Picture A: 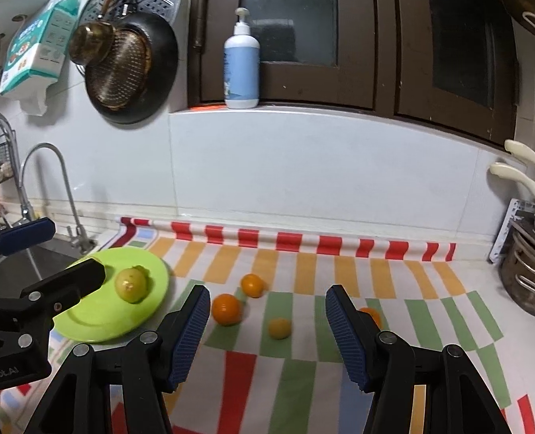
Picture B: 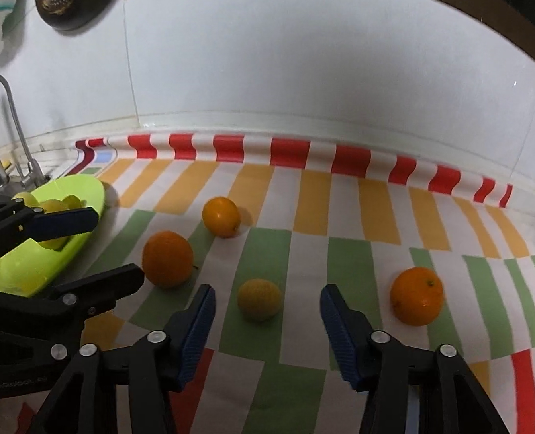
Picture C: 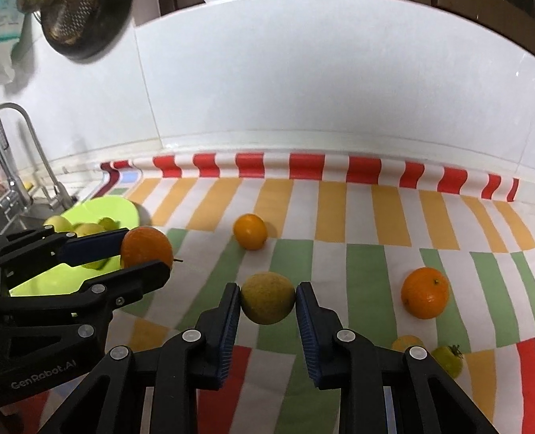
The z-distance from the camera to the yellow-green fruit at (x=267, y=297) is 10.8 centimetres.
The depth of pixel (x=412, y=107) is 24.2 centimetres.
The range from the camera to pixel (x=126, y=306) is 18.8 centimetres.
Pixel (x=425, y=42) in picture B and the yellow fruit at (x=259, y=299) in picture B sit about 30.5 centimetres from each other.
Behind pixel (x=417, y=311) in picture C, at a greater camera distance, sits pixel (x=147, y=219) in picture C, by 13.6 centimetres.
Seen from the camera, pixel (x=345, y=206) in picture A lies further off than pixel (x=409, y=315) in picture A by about 12.5 centimetres.
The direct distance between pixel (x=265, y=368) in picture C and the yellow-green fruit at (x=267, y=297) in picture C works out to 7.7 centimetres.
